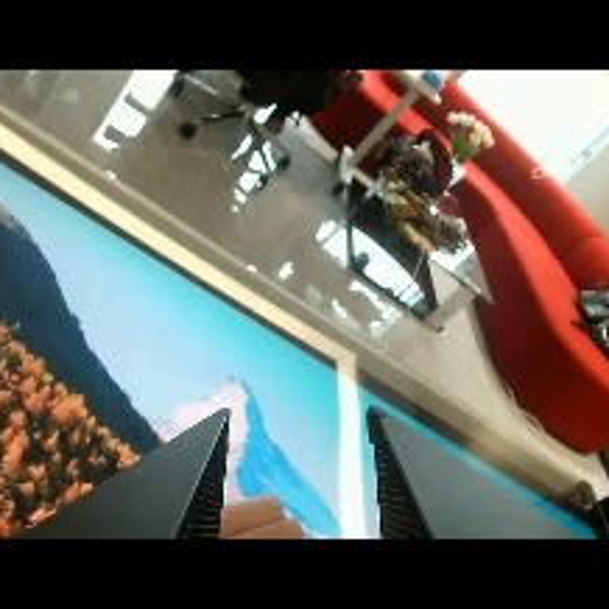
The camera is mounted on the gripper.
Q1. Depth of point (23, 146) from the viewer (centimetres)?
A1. 96.7

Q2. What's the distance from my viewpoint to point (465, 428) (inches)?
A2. 52.3

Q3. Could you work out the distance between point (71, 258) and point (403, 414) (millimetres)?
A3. 613

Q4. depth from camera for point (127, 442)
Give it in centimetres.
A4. 67.9

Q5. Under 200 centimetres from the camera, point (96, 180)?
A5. Yep

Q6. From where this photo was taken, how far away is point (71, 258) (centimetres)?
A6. 85.4

